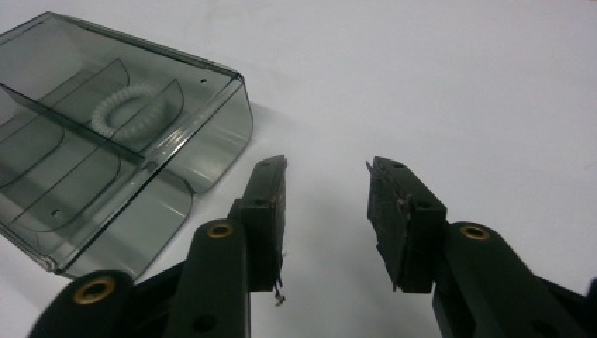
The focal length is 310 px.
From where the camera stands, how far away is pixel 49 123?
201 millimetres

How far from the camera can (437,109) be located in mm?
210

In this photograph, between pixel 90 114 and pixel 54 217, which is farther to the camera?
pixel 90 114

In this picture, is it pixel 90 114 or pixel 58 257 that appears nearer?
pixel 58 257

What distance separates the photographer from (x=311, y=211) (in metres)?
0.172

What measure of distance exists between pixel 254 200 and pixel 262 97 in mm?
161

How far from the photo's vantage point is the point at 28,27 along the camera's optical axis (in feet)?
0.718

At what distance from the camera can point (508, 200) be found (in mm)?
168

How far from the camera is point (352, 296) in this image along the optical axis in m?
0.145

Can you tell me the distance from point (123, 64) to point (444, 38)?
25.7cm

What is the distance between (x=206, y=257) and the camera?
6.4 centimetres

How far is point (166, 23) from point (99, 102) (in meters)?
0.124

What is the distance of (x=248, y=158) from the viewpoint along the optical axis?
0.643 ft

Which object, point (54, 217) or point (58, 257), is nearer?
point (58, 257)

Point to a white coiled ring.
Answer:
(133, 111)

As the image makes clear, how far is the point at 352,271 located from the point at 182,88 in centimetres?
15.9

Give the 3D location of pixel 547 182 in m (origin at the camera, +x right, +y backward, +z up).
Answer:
(0.141, -0.172, -0.008)

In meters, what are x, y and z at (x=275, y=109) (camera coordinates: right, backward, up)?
(-0.016, -0.221, 0.043)

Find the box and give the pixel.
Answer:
[106,134]
